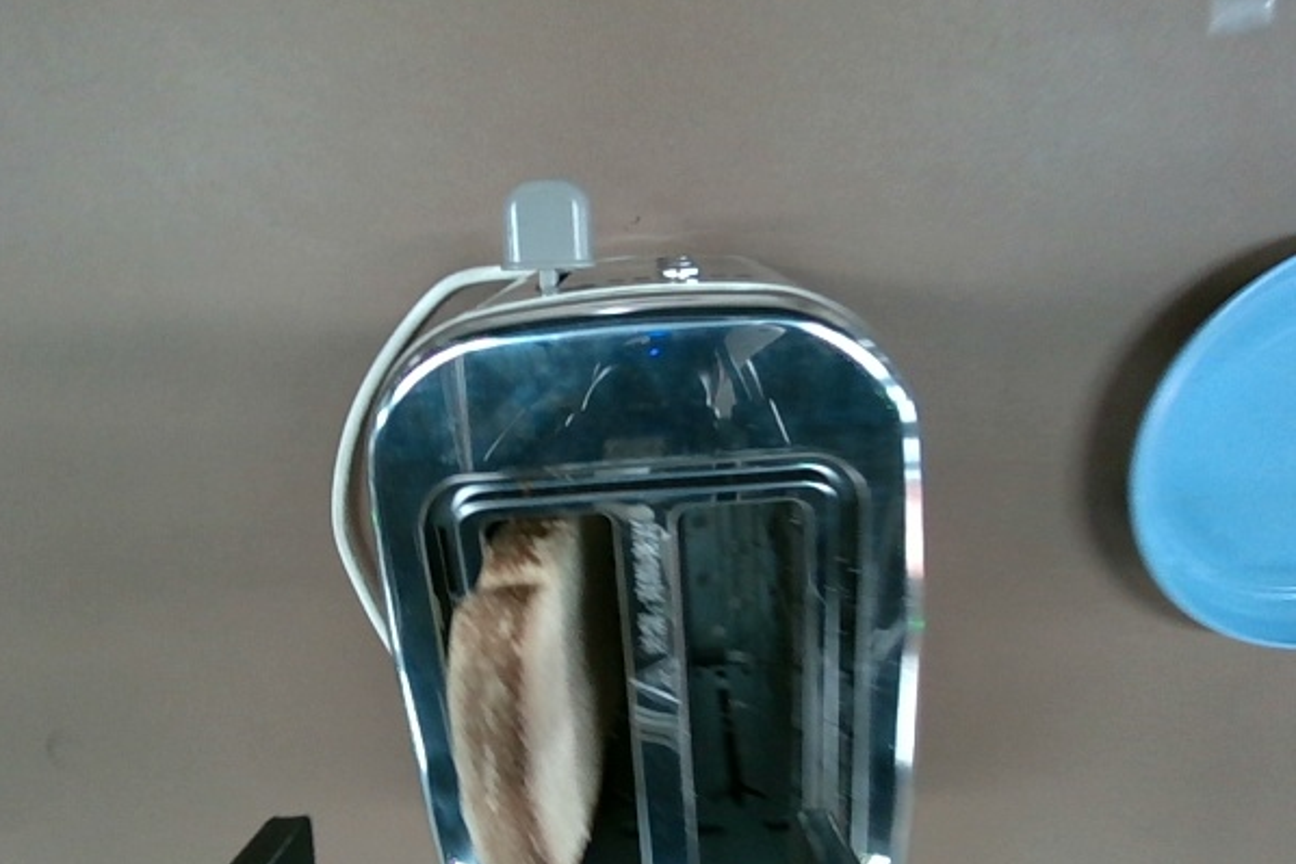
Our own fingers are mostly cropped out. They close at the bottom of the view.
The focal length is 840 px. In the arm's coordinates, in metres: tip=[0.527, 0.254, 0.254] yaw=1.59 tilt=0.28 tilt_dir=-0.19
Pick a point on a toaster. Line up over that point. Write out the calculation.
Toaster: at (701, 406)
Going straight down, the gripper lands at: (588, 637)
Error right in the picture ≈ 0.030 m
Error up in the picture ≈ 0.066 m
Picture right, in the arm's axes = (cos(yaw), sin(yaw)) = (cos(1.59), sin(1.59)) = (-0.019, 1.000)
Picture up, in the arm's axes = (-sin(yaw), cos(yaw)) = (-1.000, -0.019)
Move = error right * picture right + error up * picture up = 0.030 * (-0.019, 1.000) + 0.066 * (-1.000, -0.019) = (-0.067, 0.029) m
New position = tip + move = (0.527, 0.254) + (-0.067, 0.029) = (0.460, 0.283) m
Length of the move = sqrt((-0.067)^2 + 0.029^2) = 0.073 m
Lined up already (within 0.02 m)? 0.073 >= 0.02, so no
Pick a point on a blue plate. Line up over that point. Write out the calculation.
Blue plate: at (1212, 492)
Going straight down, the gripper lands at: (588, 637)
Error right in the picture ≈ 0.283 m
Error up in the picture ≈ -0.019 m (measured parallel to the ground, though from here the point appears above the landing spot)
Picture right, in the arm's axes = (cos(yaw), sin(yaw)) = (cos(1.59), sin(1.59)) = (-0.019, 1.000)
Picture up, in the arm's axes = (-sin(yaw), cos(yaw)) = (-1.000, -0.019)
Move = error right * picture right + error up * picture up = 0.283 * (-0.019, 1.000) + (-0.019) * (-1.000, -0.019) = (0.014, 0.283) m
New position = tip + move = (0.527, 0.254) + (0.014, 0.283) = (0.541, 0.537) m
Length of the move = sqrt(0.014^2 + 0.283^2) = 0.283 m
Lined up already (within 0.02 m)? 0.283 >= 0.02, so no
